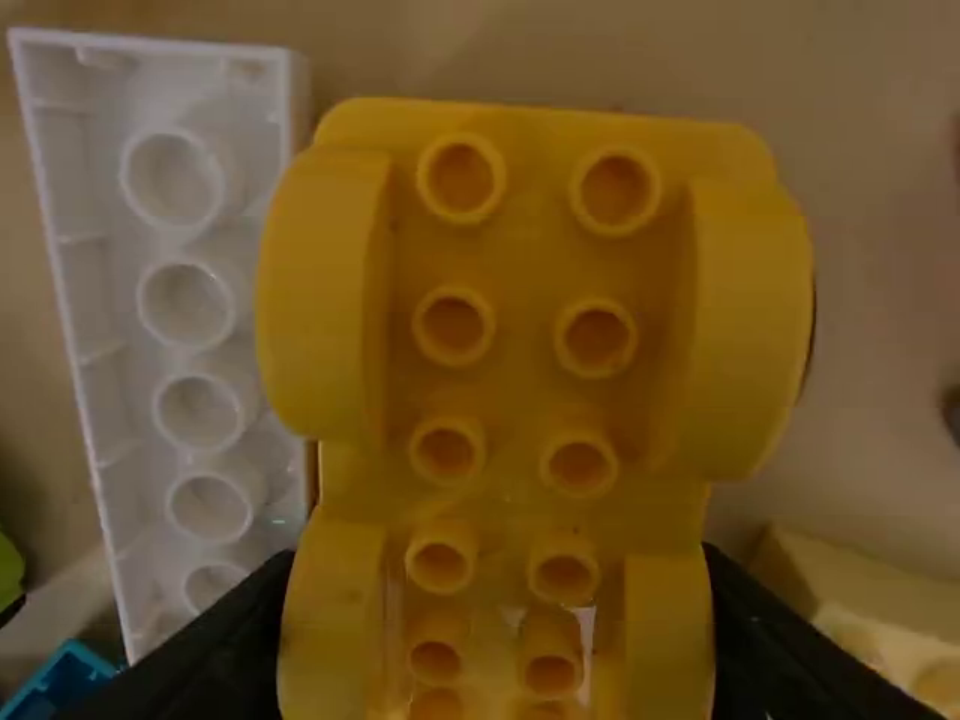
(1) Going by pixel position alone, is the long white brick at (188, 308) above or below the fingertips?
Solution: In the image, the long white brick at (188, 308) is above the fingertips.
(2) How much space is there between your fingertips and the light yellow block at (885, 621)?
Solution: Looks like 0.058 m.
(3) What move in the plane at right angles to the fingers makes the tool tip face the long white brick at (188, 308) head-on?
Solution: Move 0.043 m to the left and 0.044 m up to align with the long white brick at (188, 308).
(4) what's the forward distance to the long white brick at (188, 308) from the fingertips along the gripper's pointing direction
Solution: Roughly 0.007 m.
